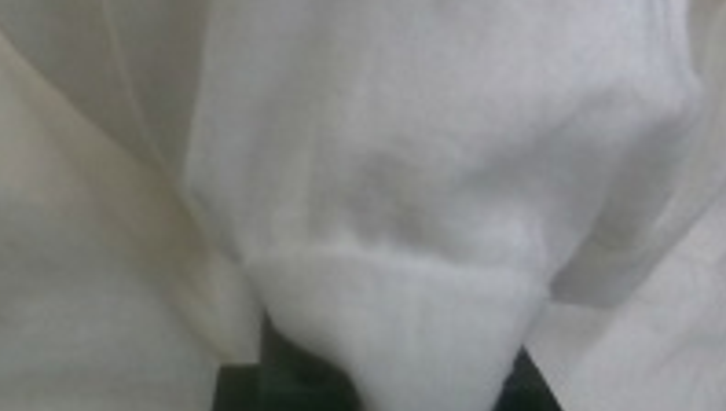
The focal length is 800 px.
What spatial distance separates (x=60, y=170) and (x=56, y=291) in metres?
0.018

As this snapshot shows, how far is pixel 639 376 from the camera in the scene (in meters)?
0.140

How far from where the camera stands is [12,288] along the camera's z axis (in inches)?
4.47

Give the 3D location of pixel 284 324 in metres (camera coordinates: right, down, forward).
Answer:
(-0.008, 0.012, 0.079)

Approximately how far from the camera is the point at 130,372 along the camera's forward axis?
4.59 inches

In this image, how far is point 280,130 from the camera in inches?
3.25

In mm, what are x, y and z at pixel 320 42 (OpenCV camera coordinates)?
(-5, -17, 83)

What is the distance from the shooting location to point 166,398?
117 millimetres

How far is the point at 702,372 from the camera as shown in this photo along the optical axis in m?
0.149

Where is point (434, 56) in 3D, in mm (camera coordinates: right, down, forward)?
(7, -15, 82)

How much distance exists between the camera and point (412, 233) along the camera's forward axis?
80 millimetres

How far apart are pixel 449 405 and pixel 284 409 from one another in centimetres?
1.6

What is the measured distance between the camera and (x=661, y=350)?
5.66 inches

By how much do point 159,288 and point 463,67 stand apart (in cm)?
6.0

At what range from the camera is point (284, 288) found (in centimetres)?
8.0
